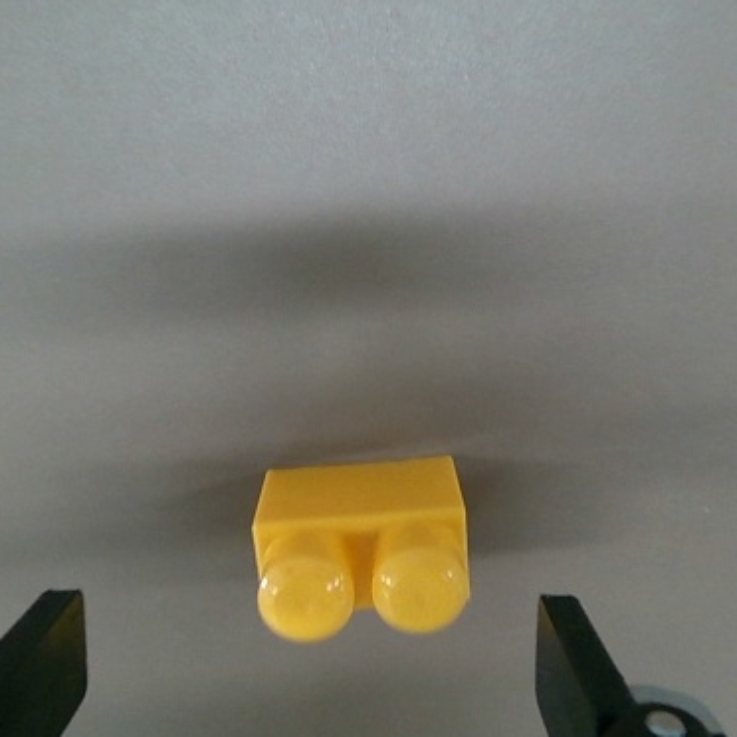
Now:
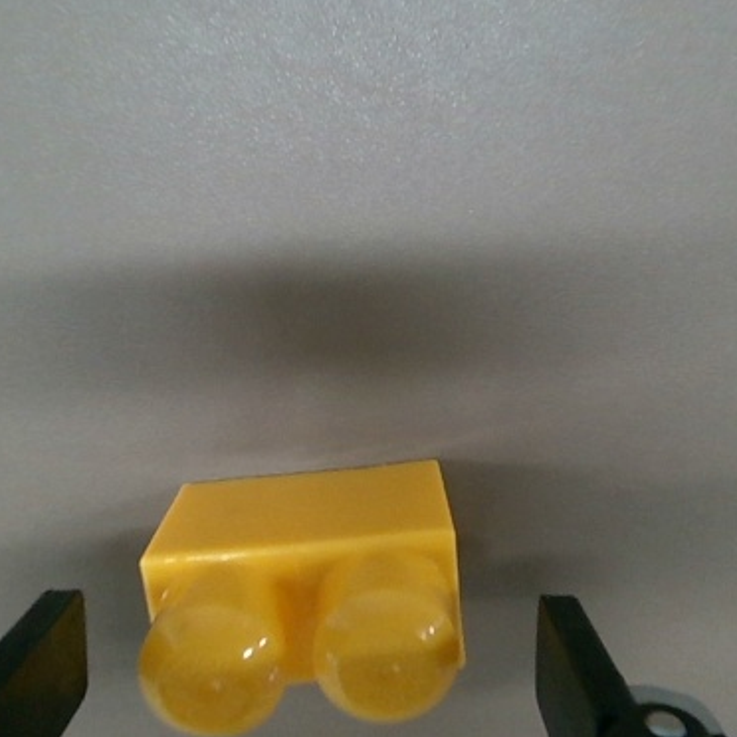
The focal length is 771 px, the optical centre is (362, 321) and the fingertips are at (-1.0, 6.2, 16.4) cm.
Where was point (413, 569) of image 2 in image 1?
[436, 534]
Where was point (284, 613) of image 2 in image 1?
[351, 559]
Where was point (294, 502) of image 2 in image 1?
[350, 486]
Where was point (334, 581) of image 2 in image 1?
[384, 540]
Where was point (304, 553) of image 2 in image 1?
[361, 521]
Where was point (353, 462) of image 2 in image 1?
[389, 456]
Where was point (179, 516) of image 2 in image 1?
[271, 493]
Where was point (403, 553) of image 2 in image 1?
[429, 523]
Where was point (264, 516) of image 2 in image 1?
[331, 494]
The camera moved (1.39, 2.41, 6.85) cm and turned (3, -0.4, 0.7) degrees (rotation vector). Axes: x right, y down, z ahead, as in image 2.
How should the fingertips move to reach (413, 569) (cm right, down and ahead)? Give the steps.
Same point in image 1: (436, 534)
Lens distortion: small
With the camera's turn undone = (436, 534) rotated by (-3, 0.4, -0.7) degrees = (446, 577)
Parallax in x = 446 - 413 = 33 px
Pixels from centre = 446 - 362 = 84 px
Depth = (focal length * move right - pixels from centre * move ahead) / parallax = (771 * 1.39 - 84 * 6.85) / 33 = (1071.69 - 575.4) / 33 = 496.29 / 33 = 15.0 cm
Right of the camera = (x - centre x) * depth / focal length = (413 - 362) * 15.0 / 771 = 1.0 cm
Down from the camera = (y - centre y) * depth / focal length = (569 - 321) * 15.0 / 771 = 4.8 cm
Offset = (right, down, depth) - fingertips = (1.0, 4.8, 15.0) - (-1.0, 6.2, 16.4) = (2.0, -1.4, -1.4) cm
Between the fingers? maybe
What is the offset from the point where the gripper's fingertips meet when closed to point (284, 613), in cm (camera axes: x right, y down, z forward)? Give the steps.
Same point in image 1: (351, 559)
Lens distortion: small
With the camera's turn undone = (351, 559) rotated by (-3, 0.4, -0.7) degrees = (359, 604)
Parallax in x = 359 - 284 = 75 px
Pixels from centre = 359 - 362 = -3 px
Depth = (focal length * move right - pixels from centre * move ahead) / parallax = (771 * 1.39 - (-3) * 6.85) / 75 = (1071.69 - (-20.55)) / 75 = 1092.24 / 75 = 14.6 cm
Right of the camera = (x - centre x) * depth / focal length = (284 - 362) * 14.6 / 771 = -1.5 cm
Down from the camera = (y - centre y) * depth / focal length = (613 - 321) * 14.6 / 771 = 5.5 cm
Offset = (right, down, depth) - fingertips = (-1.5, 5.5, 14.6) - (-1.0, 6.2, 16.4) = (-0.5, -0.7, -1.8) cm
Between the fingers? yes
